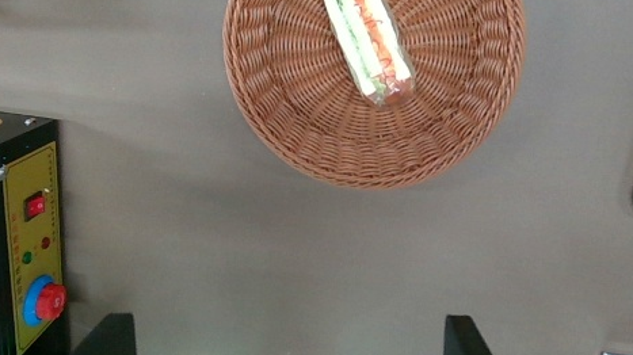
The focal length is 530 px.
Question: Determine the vertical component, in the gripper camera image, of the sandwich at (x=366, y=30)'s offset from the gripper's pointing line.
Answer: 10.9cm up.

Question: Operator question: is the sandwich at (x=366, y=30) on the right of the gripper?
Answer: Yep.

Question: Calculate the end-effector-frame translation, excluding approach, that aligns the gripper with the reddish-brown wicker basket at (x=464, y=94).
Answer: 15.3cm right, then 5.0cm up.

Question: Advance the TCP 60cm along its approach direction: would it remain short of the reddish-brown wicker basket at (x=464, y=94)?
Answer: Nope.

